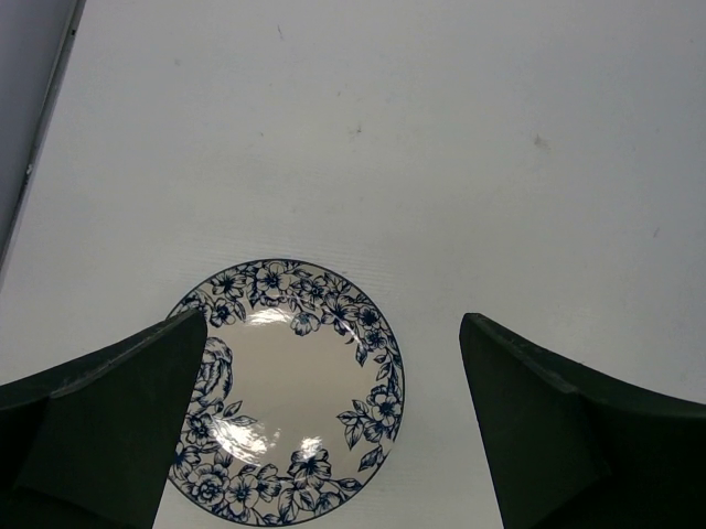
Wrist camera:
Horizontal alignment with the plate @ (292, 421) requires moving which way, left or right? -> Left.
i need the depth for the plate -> 37.3 centimetres.
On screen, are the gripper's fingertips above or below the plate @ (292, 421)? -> Above.
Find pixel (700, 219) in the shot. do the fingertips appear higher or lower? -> Lower.
